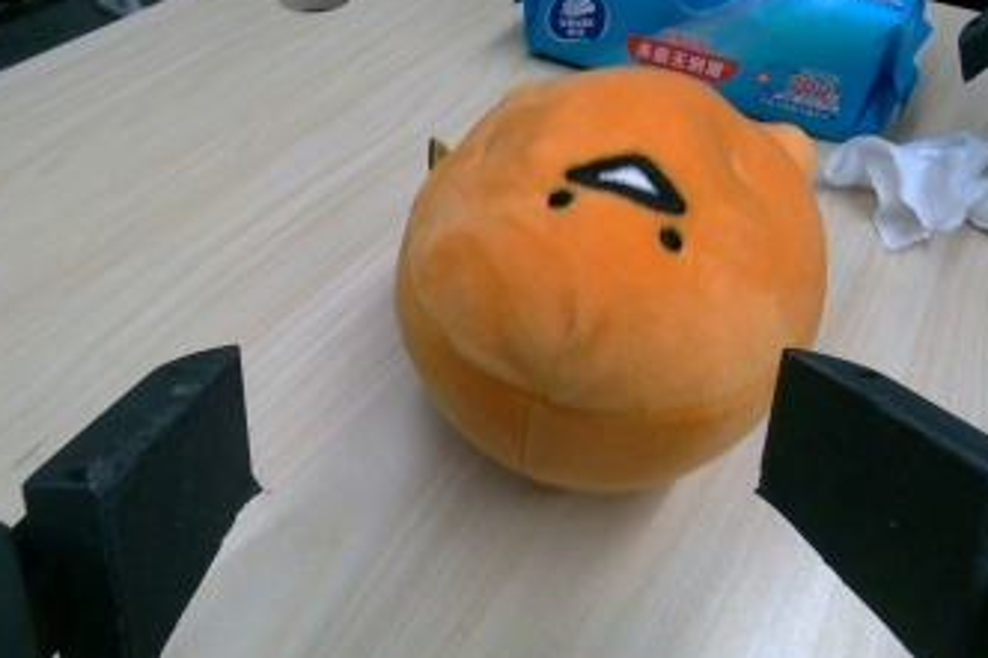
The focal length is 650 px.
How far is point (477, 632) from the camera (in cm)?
18.5
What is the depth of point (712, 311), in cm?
14.3
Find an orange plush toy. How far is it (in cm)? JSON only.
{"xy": [614, 269], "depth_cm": 14.1}
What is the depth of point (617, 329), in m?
0.141
